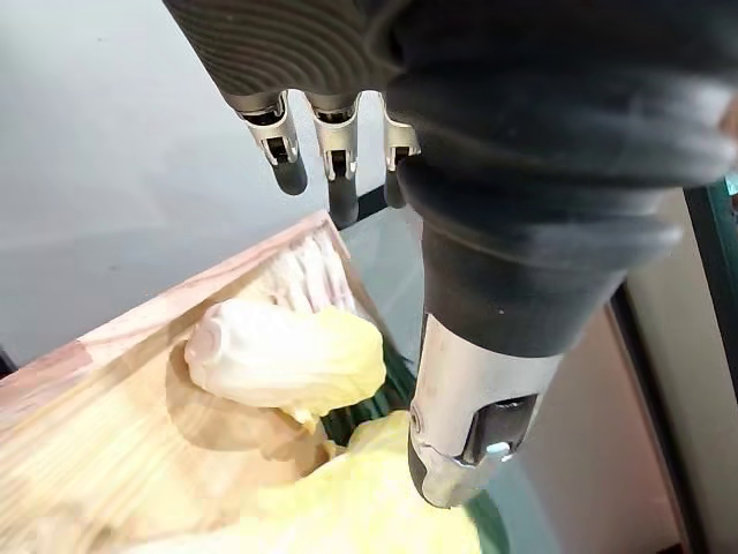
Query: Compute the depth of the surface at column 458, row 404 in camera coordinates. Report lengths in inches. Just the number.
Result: 3.3
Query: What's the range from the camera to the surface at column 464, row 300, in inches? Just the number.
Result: 2.7
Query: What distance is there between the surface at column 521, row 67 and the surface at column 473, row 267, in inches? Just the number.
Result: 1.2
